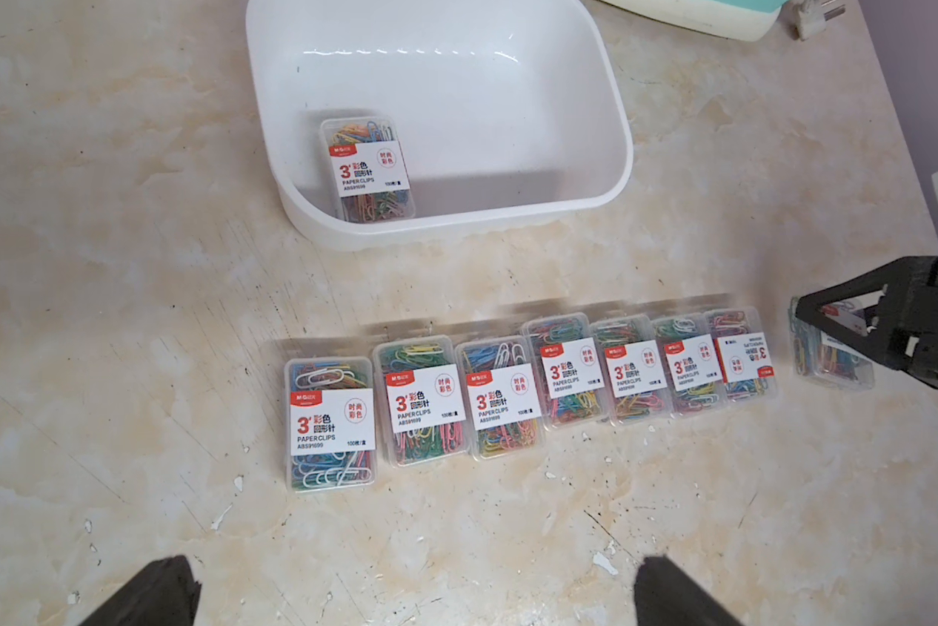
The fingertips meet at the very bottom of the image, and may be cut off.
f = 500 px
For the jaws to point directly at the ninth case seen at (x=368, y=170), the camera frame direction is up.
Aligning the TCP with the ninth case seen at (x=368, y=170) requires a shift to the left.
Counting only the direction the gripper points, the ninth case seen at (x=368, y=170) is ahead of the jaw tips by 10.0 inches.
